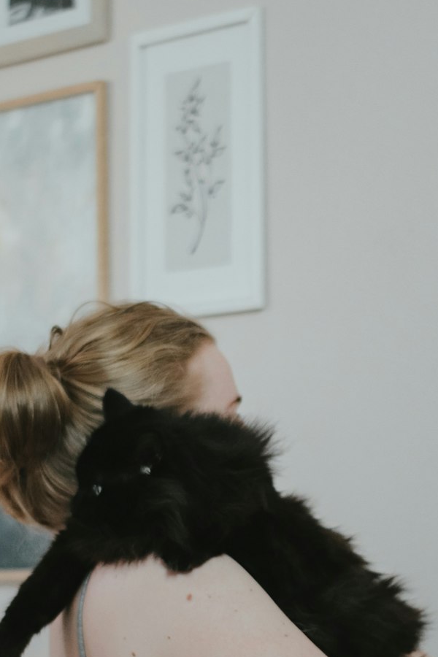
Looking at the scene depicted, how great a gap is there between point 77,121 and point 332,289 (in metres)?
0.68

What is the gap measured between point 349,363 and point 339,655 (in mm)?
828

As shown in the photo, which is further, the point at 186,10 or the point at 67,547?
the point at 186,10

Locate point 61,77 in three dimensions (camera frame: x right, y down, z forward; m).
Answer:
(-0.33, -0.52, 2.18)

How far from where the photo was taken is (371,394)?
69.0 inches

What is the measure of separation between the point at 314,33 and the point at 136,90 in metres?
0.38

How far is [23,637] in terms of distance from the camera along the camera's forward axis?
98 centimetres

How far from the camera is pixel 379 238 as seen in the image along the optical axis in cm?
178

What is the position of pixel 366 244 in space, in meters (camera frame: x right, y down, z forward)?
(0.26, -0.15, 1.79)

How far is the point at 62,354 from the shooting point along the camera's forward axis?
3.81 ft

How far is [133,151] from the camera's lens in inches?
80.5

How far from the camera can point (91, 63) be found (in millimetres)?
2145

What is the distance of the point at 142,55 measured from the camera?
208 cm

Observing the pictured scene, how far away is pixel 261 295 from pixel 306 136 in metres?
0.30

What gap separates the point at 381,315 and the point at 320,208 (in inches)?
9.1

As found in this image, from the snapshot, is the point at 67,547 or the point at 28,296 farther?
the point at 28,296

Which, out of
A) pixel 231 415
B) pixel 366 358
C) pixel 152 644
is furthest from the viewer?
pixel 366 358

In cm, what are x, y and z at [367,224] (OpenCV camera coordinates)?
(26, -18, 180)

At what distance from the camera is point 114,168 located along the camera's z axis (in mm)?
2089

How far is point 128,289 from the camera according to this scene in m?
2.03

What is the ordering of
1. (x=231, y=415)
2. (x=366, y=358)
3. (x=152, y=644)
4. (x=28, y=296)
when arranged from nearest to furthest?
(x=152, y=644) → (x=231, y=415) → (x=366, y=358) → (x=28, y=296)

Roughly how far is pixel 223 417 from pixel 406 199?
83 cm

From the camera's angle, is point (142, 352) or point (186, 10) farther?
point (186, 10)
